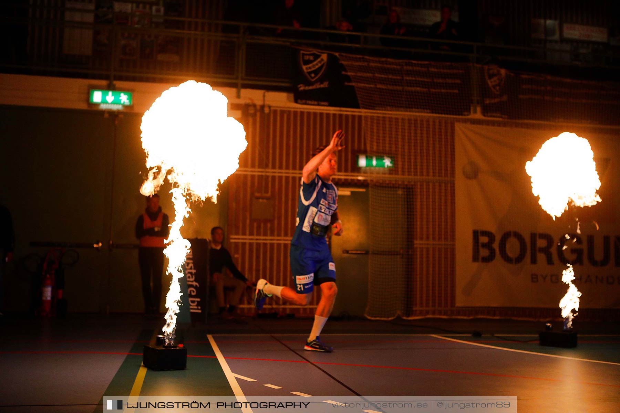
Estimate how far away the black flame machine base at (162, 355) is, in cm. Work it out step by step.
Edge pixels: (143, 353), (187, 353)
Physical size: about 37.0 cm
Size in the image = 187 - 143 = 44 px
Focal length: about 590 px
Depth = focal length * physical size / size in the image = 590 * 37.0 / 44 = 496.1 cm
